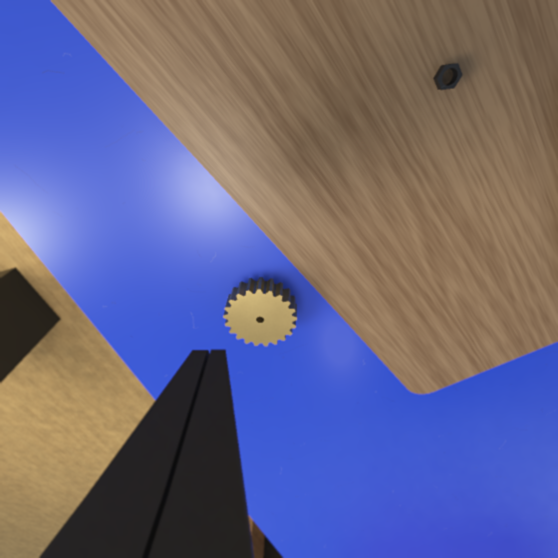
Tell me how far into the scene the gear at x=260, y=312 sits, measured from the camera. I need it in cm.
approx. 20.7 centimeters

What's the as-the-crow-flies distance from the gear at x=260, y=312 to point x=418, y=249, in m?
approx. 0.107 meters

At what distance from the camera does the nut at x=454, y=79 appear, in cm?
approx. 14.3 centimeters

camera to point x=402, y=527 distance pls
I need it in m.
approx. 0.422 meters

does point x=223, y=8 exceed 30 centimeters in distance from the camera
no

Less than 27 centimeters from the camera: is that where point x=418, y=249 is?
yes

